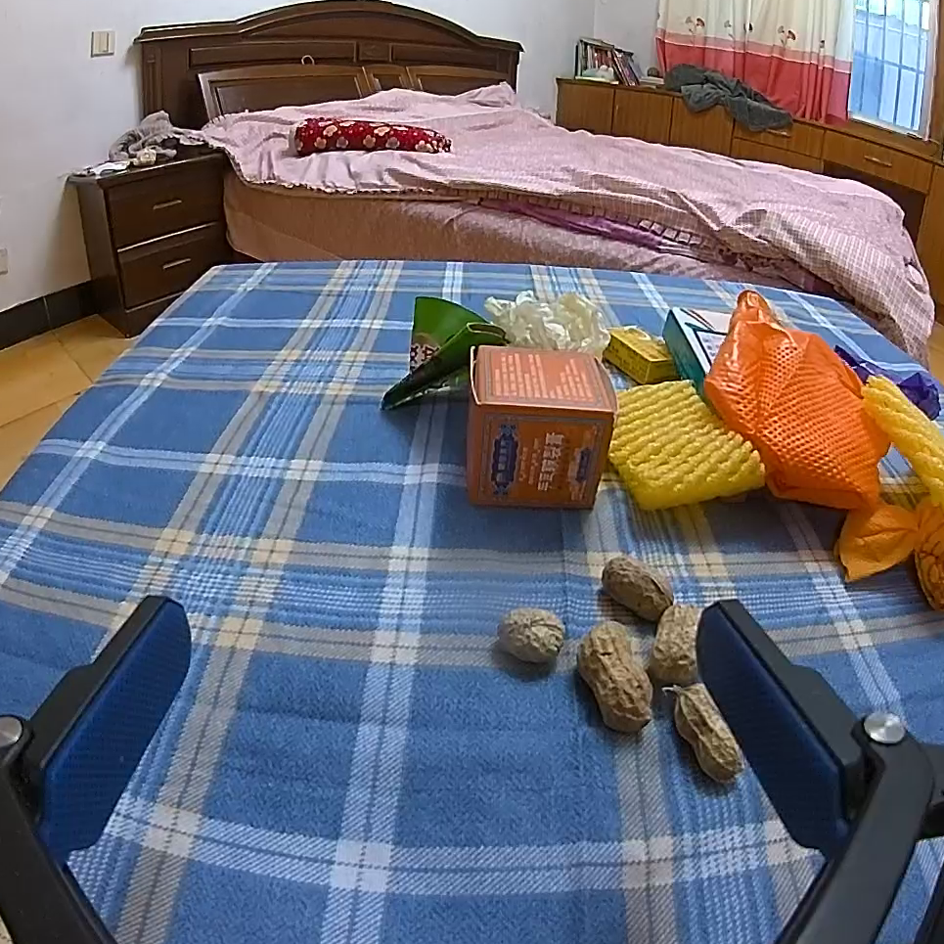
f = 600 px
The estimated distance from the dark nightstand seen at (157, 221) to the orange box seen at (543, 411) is 1.77m.
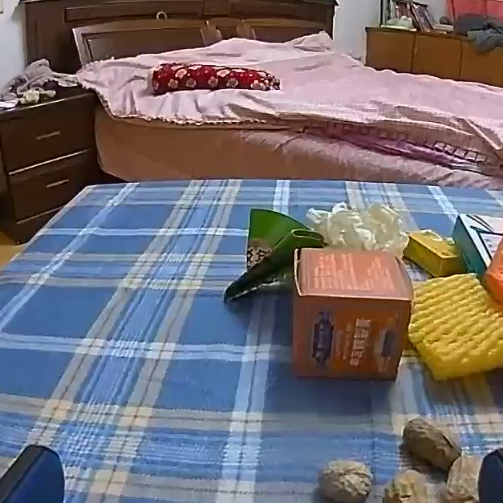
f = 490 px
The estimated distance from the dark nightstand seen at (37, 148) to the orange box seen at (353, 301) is 1.77m.
